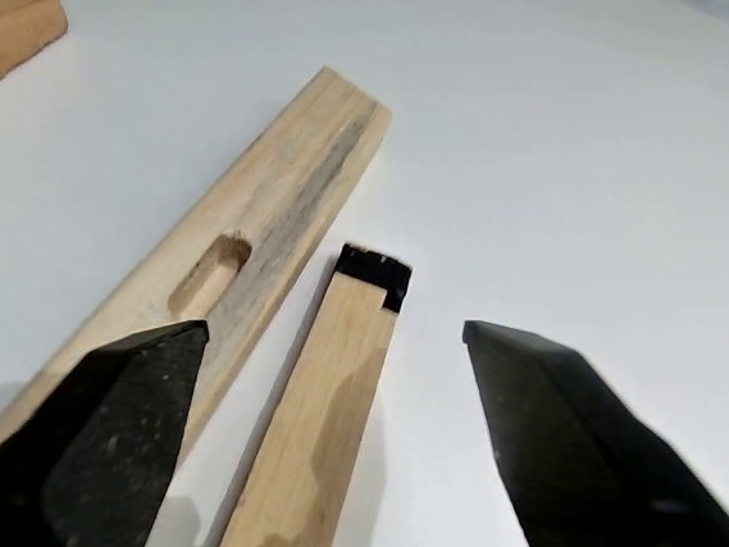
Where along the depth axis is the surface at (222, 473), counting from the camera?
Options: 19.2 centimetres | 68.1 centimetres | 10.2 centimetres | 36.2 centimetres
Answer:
10.2 centimetres
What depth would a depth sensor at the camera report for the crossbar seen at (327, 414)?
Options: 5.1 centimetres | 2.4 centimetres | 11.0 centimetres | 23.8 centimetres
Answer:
11.0 centimetres
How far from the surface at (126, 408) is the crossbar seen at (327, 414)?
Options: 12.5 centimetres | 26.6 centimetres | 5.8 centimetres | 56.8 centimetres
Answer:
5.8 centimetres
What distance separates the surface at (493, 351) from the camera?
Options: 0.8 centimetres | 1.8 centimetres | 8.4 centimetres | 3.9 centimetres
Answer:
8.4 centimetres
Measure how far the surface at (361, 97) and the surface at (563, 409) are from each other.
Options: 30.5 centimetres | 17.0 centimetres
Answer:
17.0 centimetres
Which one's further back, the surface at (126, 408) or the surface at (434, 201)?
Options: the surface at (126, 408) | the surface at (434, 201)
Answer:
the surface at (434, 201)
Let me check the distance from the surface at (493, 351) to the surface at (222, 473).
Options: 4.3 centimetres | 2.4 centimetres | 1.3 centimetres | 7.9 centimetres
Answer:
7.9 centimetres
